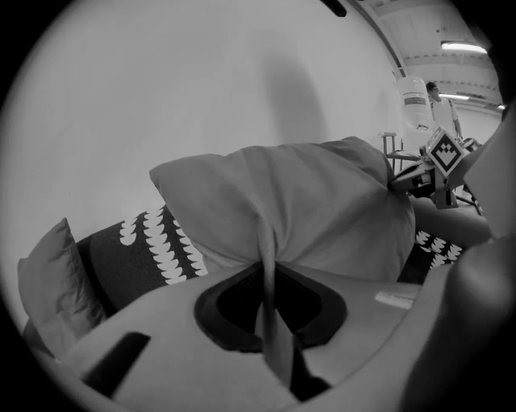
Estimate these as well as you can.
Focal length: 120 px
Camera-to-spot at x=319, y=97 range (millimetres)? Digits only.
306
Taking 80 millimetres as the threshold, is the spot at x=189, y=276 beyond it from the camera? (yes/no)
yes
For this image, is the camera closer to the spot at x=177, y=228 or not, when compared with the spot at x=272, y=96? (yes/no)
yes
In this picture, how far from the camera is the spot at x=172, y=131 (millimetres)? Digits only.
194
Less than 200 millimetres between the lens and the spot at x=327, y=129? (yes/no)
no
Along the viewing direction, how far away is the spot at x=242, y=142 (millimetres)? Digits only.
261
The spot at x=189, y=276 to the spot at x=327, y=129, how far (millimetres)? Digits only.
562
